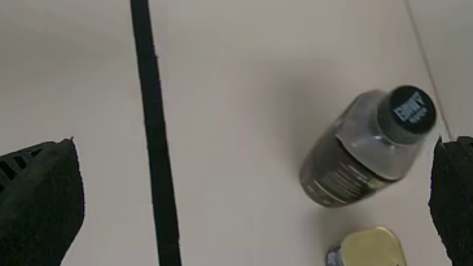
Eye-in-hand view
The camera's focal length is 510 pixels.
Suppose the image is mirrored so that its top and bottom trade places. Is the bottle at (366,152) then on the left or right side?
right

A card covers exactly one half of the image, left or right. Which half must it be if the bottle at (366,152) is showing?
left

